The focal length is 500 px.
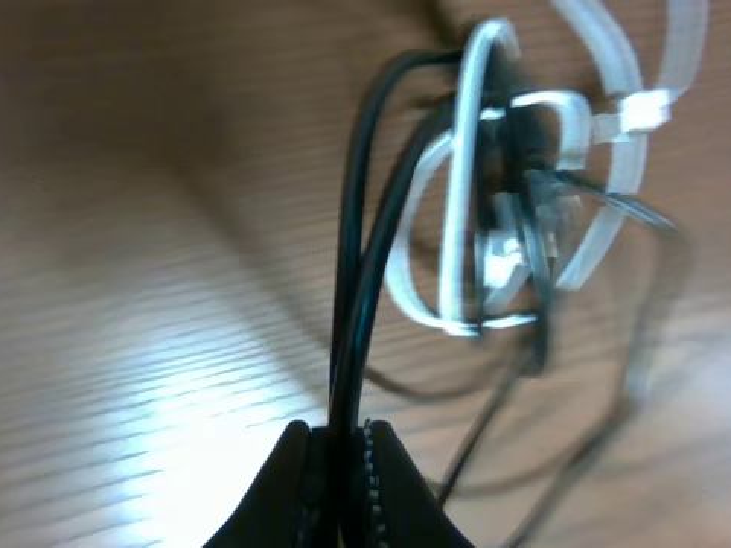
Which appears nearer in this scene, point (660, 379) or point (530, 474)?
point (530, 474)

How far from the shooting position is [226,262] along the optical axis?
16.6 cm

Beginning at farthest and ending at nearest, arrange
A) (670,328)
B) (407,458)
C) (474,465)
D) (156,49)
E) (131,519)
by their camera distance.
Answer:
(670,328)
(474,465)
(131,519)
(156,49)
(407,458)

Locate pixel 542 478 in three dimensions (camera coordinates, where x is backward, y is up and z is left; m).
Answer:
(-0.236, -0.097, -0.083)

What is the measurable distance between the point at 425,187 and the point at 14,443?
164mm

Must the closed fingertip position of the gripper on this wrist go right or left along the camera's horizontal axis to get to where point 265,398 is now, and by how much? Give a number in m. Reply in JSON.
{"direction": "left", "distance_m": 0.031}

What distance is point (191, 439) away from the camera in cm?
17.1

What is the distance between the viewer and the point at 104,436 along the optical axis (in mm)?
160

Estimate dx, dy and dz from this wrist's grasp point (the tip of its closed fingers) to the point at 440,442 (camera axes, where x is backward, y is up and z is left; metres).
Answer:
(-0.116, -0.037, -0.037)

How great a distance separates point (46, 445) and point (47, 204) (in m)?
0.078

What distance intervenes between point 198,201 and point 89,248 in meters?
0.037

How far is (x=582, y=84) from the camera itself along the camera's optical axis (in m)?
0.208

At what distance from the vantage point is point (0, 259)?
5.55 inches

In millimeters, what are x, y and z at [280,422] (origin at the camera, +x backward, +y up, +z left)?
(-183, -55, 32)

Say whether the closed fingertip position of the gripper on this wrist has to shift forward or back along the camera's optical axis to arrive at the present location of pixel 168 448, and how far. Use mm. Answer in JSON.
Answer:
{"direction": "forward", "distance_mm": 74}

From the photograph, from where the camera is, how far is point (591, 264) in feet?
0.741

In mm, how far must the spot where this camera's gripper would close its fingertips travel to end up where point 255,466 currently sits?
101

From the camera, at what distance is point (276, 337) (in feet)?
0.580

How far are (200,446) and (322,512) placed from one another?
0.381ft

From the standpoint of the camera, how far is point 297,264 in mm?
175

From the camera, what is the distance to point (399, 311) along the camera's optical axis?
7.62 inches

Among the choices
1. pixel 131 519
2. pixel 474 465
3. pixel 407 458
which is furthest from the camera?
pixel 474 465

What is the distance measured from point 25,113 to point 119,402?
0.309 feet

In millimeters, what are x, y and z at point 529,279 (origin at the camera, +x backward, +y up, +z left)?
(-213, -2, -69)

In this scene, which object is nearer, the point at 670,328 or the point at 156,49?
the point at 156,49

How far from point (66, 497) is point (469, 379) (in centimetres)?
15.6
